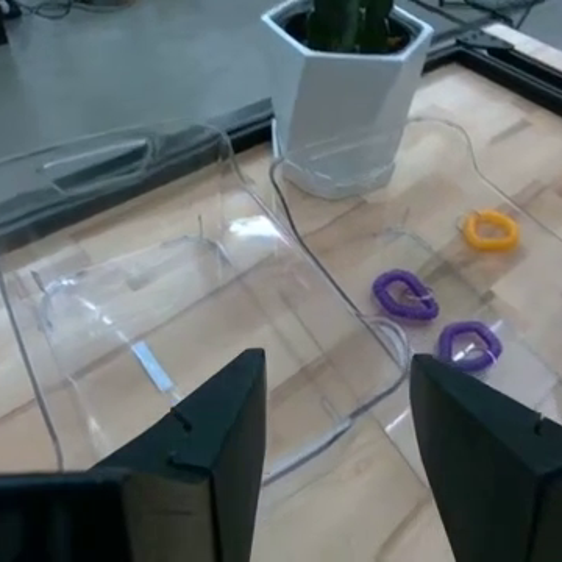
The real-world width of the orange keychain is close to 5.4 cm.
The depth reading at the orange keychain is 45.7 cm.
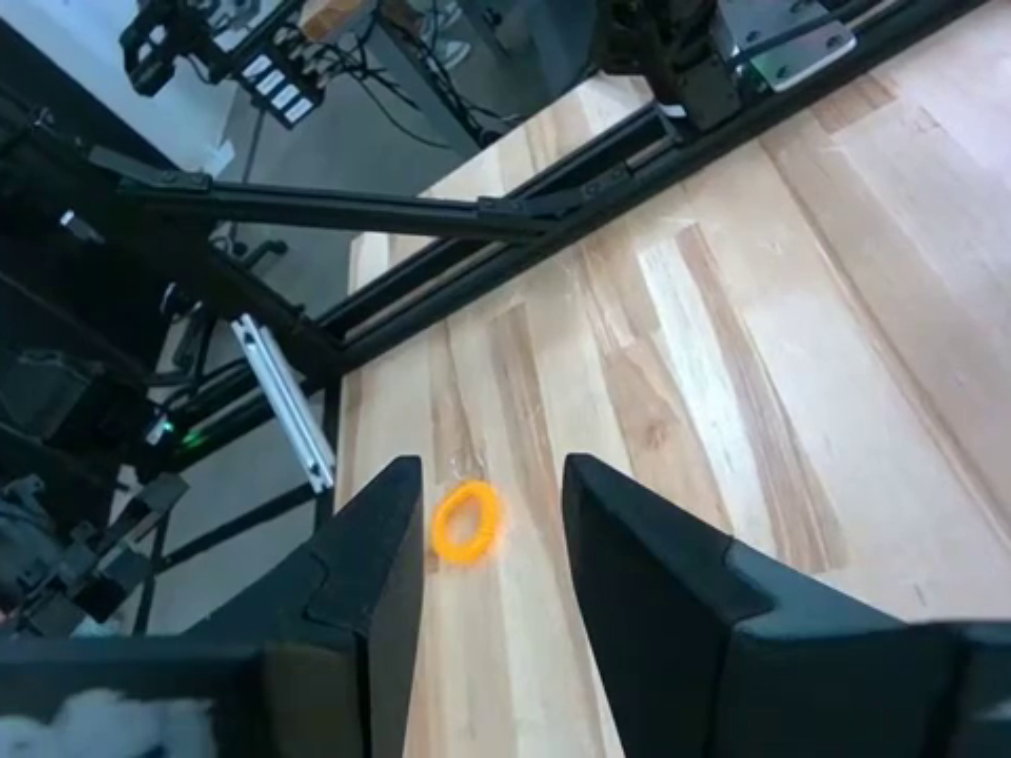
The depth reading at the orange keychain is 43.8 cm.
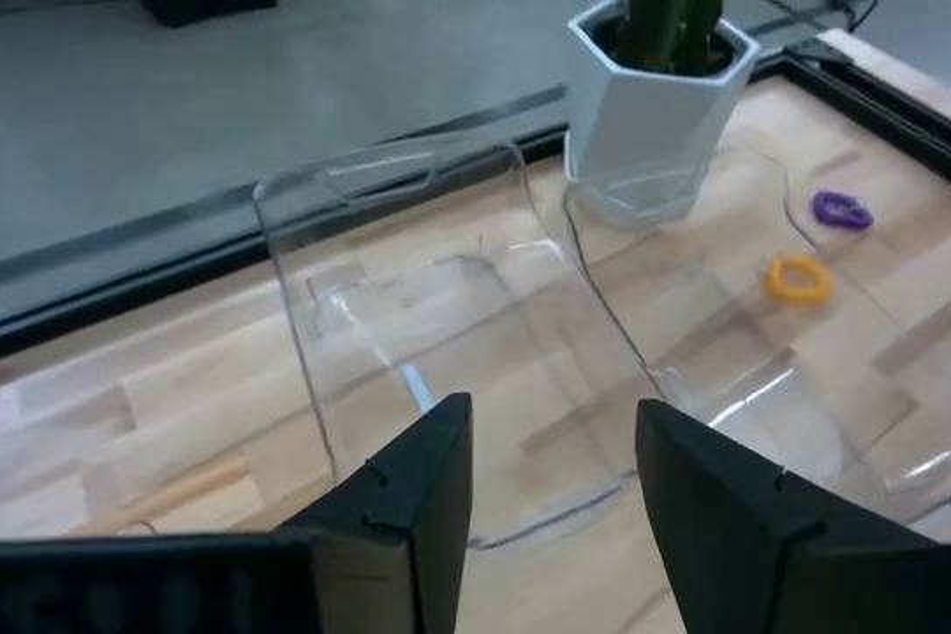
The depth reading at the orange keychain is 46.1 cm.
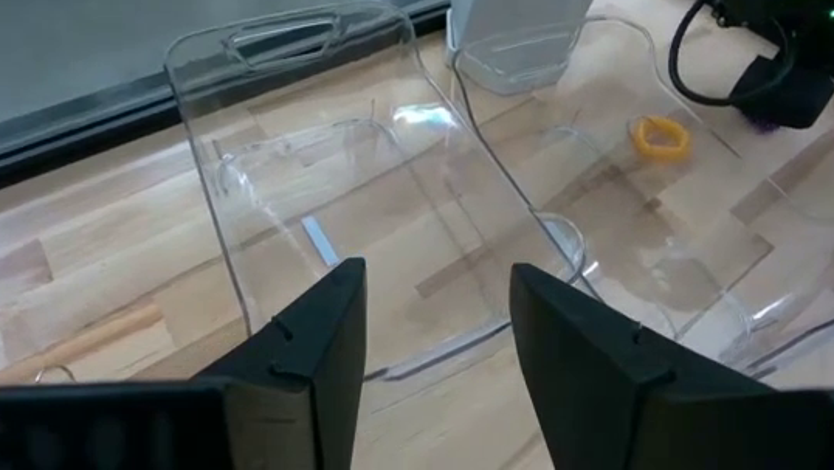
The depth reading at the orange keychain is 47.0 cm.
